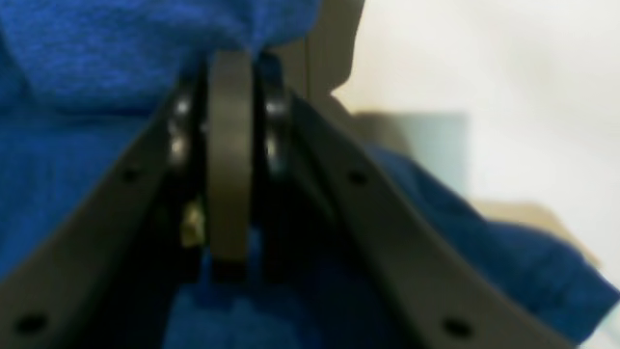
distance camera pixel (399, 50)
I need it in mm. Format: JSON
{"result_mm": 199}
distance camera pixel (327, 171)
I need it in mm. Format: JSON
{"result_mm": 86}
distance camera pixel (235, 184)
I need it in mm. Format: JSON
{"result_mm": 92}
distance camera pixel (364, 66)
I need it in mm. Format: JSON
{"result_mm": 202}
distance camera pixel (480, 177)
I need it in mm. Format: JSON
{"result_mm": 208}
